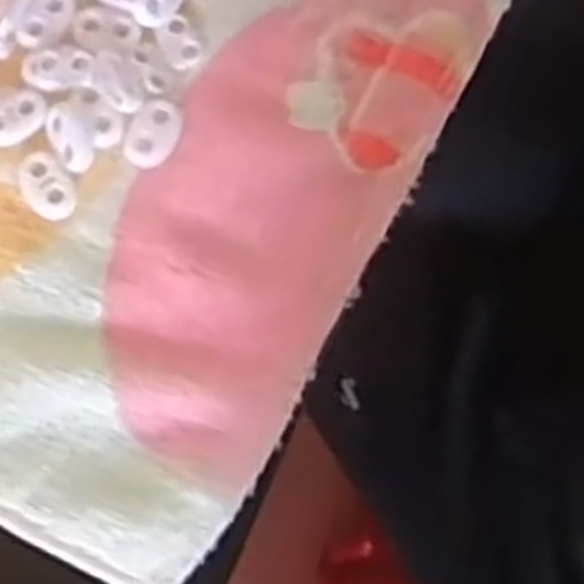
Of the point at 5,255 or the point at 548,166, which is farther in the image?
the point at 548,166

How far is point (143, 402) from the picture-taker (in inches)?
14.10

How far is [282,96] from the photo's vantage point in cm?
38.0

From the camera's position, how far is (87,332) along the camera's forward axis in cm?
36.1

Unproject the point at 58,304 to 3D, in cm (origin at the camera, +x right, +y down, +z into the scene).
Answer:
(-7.1, 0.4, 36.2)

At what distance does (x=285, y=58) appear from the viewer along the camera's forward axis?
1.255 feet

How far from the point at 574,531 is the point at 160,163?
0.249m

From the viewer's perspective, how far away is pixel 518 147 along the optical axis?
1.778 ft

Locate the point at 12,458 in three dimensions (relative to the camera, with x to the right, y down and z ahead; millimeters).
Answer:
(-82, 49, 354)

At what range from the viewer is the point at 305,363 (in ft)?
1.204

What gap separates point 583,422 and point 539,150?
0.392 ft

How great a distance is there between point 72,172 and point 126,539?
0.110 meters

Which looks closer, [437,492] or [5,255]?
[5,255]

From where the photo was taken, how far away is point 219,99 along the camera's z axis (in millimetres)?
377

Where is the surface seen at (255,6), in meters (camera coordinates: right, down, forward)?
(-0.011, -0.093, 0.384)

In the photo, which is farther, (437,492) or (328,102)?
(437,492)

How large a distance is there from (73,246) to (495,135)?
243mm

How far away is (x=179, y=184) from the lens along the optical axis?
1.219 feet

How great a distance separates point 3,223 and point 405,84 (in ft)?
0.444

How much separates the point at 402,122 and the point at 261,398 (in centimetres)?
9.8

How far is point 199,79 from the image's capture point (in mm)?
378
